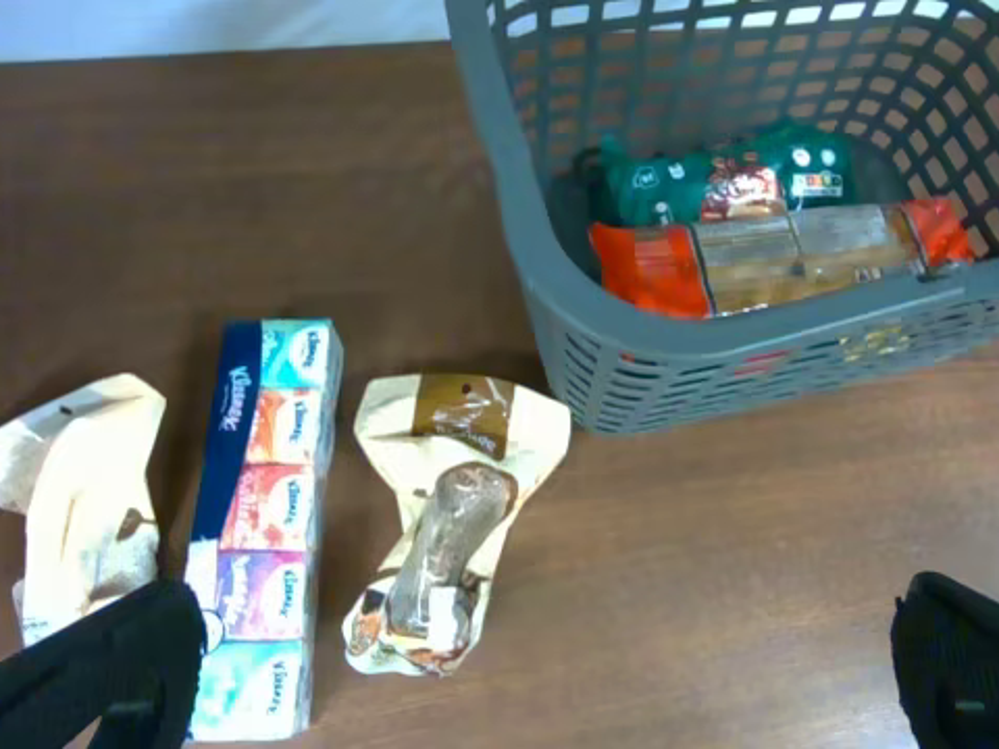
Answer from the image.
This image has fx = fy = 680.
Input: Measuring x from the photo's centre, increasing to the right, is the tissue multipack's horizontal error negative or positive?
[1] positive
[2] negative
Output: [2]
Input: If the tissue multipack and the beige snack packet @ (444, 521) were packed in a box in reverse order from how the photo shows them, which side would the tissue multipack be on, right or left?
[1] right
[2] left
Output: [1]
